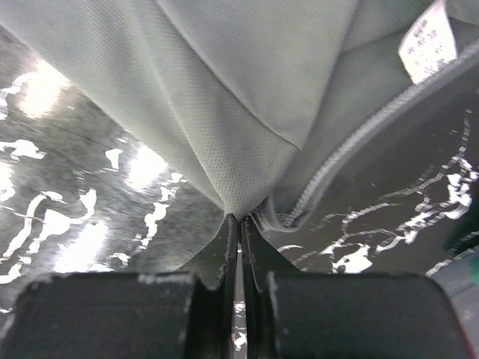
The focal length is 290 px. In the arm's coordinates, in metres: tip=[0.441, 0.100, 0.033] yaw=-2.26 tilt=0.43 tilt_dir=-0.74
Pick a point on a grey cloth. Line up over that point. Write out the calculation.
Grey cloth: at (245, 91)
Where the gripper would land: (238, 199)
Error right in the picture ≈ 0.004 m
Error up in the picture ≈ 0.061 m
Picture right, in the arm's axes = (cos(yaw), sin(yaw)) = (cos(-2.26), sin(-2.26)) = (-0.636, -0.772)
Picture up, in the arm's axes = (-sin(yaw), cos(yaw)) = (0.772, -0.636)
Move = error right · picture right + error up · picture up = 0.004 · (-0.636, -0.772) + 0.061 · (0.772, -0.636) = (0.045, -0.042) m
Goal = tip + move = (0.441, 0.100) + (0.045, -0.042) = (0.486, 0.058) m
Length of the move = √(0.045² + (-0.042)²) = 0.062 m
Already lined up (within 0.02 m)? 0.062 ≥ 0.02, so no
